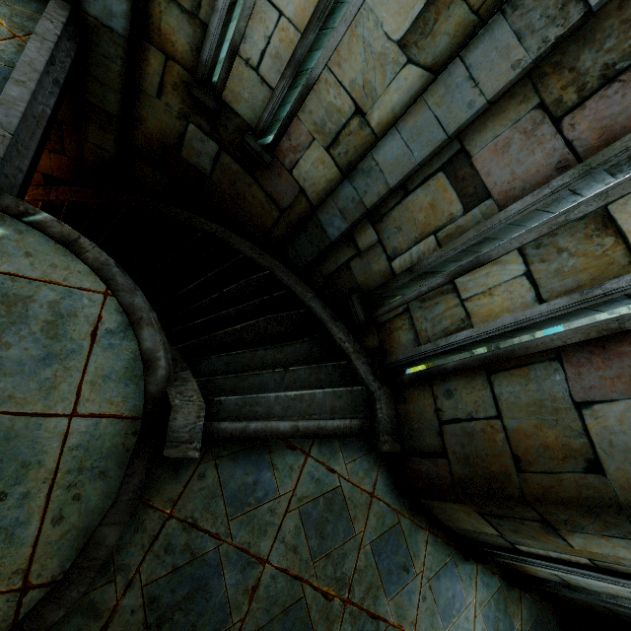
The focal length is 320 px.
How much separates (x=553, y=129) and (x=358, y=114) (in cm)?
189

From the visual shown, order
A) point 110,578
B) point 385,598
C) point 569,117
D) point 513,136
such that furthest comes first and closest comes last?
point 385,598, point 513,136, point 569,117, point 110,578

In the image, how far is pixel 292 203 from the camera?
4.67 metres

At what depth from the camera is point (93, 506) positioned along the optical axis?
222cm

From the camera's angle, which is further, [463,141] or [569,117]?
[463,141]

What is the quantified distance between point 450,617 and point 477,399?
2583 mm

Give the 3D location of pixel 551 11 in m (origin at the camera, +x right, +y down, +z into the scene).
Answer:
(1.68, -2.16, 2.24)

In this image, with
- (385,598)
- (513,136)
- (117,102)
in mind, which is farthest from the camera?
(117,102)

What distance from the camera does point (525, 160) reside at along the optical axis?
267cm

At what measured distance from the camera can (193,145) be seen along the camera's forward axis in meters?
4.77

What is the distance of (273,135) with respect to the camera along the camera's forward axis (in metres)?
4.61

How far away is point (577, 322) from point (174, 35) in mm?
52811

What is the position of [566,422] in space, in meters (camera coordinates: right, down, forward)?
(1.93, 0.82, 2.43)

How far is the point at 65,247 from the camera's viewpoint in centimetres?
269

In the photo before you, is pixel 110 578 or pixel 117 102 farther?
pixel 117 102

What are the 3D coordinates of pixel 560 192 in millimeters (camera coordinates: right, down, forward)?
(1972, -988, 2539)

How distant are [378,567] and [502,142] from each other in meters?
4.24

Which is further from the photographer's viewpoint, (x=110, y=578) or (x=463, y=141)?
(x=463, y=141)

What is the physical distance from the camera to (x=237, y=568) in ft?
8.41

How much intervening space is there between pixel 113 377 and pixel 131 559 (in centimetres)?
131

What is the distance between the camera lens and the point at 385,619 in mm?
3084

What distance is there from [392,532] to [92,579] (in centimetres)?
279

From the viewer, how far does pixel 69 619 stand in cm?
198
